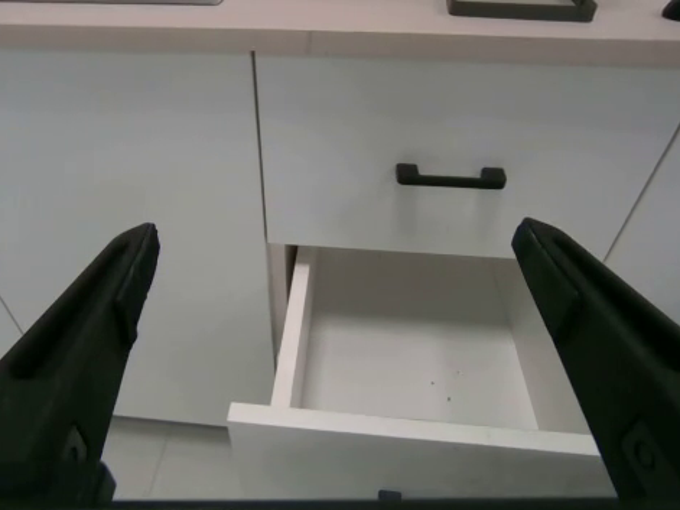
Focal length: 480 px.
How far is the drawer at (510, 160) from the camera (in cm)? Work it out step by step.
Real size ≈ 36.3 cm
Edges: (263, 152), (654, 165)
Size in pixels = √((654 - 263)² + (165 - 152)²) = 391 px
Distance = focal length · real size / size in pixels = 480 · 36.3 / 391 = 44.6 cm
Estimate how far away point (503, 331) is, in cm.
65.2
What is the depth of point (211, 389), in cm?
73.9
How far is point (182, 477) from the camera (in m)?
0.858
